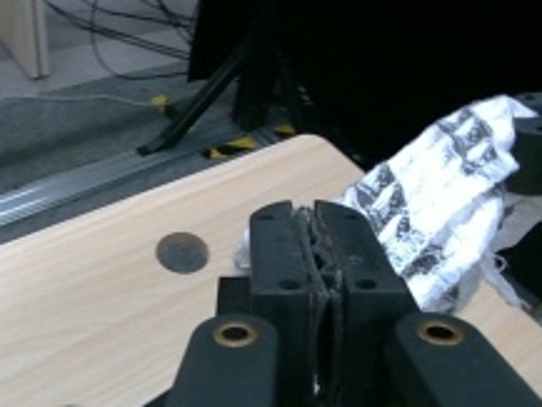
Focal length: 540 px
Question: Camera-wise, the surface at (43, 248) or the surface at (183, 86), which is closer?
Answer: the surface at (43, 248)

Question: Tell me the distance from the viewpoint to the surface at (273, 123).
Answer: around 1.71 metres

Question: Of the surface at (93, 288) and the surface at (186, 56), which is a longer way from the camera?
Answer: the surface at (186, 56)

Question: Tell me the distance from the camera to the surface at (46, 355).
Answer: around 0.40 metres

